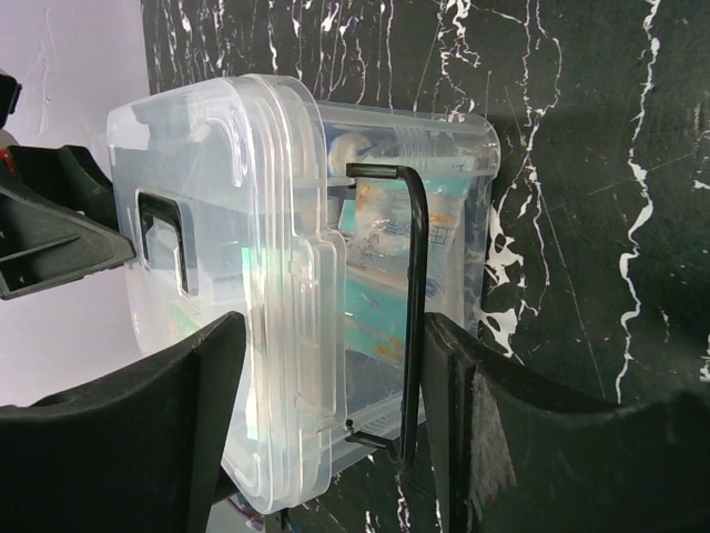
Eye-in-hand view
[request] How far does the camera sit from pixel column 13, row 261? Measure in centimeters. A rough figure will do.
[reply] I'd say 27 cm.
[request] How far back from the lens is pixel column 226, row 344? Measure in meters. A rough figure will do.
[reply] 0.13 m or so.
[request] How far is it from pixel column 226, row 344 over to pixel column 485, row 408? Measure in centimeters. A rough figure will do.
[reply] About 8 cm apart.
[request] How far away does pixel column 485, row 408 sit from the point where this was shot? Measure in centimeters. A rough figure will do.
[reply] Estimated at 8 cm.
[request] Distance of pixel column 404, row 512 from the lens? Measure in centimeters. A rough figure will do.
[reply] About 31 cm.
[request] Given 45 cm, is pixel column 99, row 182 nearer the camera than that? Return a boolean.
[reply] True
